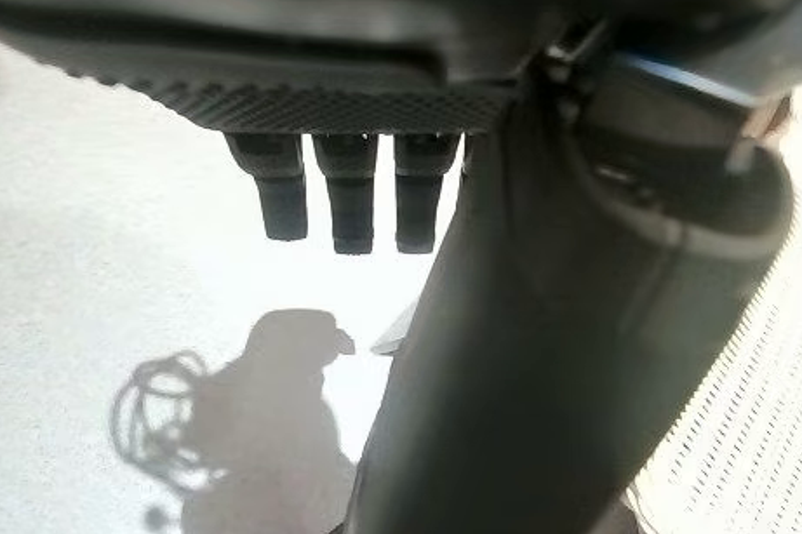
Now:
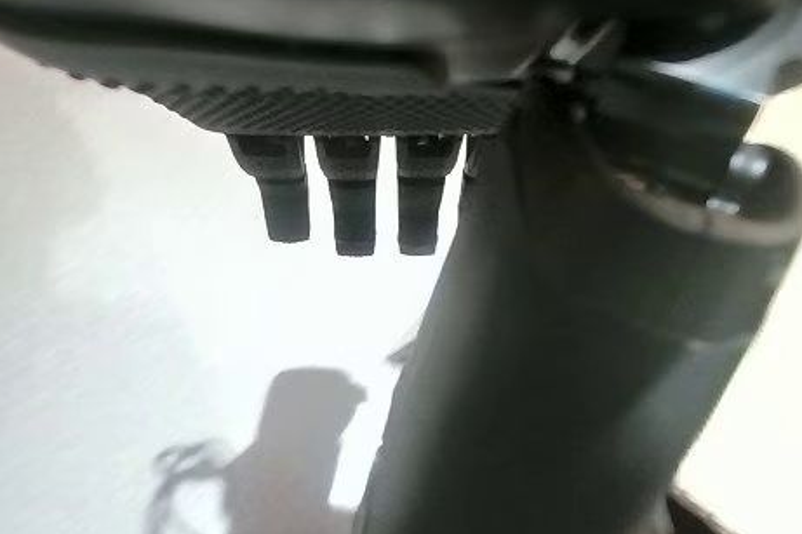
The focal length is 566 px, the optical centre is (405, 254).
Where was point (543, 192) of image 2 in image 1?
on the gripper
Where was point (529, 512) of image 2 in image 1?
on the gripper
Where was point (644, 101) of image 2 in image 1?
on the gripper
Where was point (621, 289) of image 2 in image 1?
on the gripper
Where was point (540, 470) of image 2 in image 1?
on the gripper
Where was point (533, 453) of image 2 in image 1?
on the gripper
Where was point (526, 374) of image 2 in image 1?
on the gripper
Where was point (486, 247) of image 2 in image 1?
on the gripper
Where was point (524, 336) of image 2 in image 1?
on the gripper
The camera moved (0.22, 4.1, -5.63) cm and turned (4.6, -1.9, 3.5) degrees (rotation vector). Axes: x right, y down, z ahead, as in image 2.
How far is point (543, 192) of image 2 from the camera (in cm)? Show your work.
Match in image 1: it moves with the camera, so can't triangulate
Estimated depth ≈ 7.0 cm
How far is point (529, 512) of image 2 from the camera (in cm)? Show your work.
Match in image 1: it moves with the camera, so can't triangulate
Estimated depth ≈ 9.3 cm
